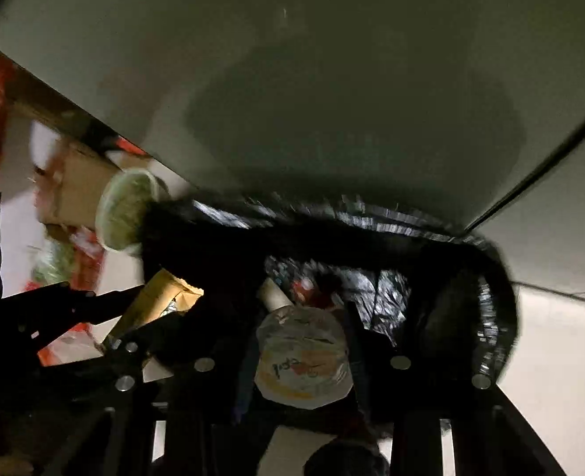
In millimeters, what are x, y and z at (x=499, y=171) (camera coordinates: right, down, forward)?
(134, -45, 136)

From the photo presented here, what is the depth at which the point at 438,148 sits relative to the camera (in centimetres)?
14.3

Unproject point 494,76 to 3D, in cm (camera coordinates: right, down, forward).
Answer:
(8.1, -6.7, 7.3)

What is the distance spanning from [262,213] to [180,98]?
130 mm

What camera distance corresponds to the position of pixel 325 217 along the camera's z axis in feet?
0.746

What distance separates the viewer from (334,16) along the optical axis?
0.076 meters

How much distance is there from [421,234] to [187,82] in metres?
0.205

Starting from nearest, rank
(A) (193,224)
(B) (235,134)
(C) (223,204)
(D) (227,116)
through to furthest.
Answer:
(D) (227,116) < (B) (235,134) < (C) (223,204) < (A) (193,224)

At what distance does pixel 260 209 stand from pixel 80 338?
3.413 feet

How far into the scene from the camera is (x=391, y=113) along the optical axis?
12.9cm

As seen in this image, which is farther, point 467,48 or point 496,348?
point 496,348

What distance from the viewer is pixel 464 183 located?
0.556 feet

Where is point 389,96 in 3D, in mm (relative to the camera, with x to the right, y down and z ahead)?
(47, -70, 115)

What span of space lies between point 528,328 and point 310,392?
584 millimetres

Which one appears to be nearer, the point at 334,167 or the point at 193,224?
the point at 334,167

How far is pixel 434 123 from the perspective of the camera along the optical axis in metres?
0.122

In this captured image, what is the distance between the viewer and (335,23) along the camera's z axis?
7.9 cm

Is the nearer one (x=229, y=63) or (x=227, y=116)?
(x=229, y=63)

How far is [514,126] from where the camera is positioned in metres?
0.093

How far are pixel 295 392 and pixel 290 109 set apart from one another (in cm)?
15.1

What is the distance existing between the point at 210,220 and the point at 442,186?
23.2 centimetres

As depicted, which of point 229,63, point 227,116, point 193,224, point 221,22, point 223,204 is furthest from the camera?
point 193,224

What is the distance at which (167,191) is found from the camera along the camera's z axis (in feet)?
2.672
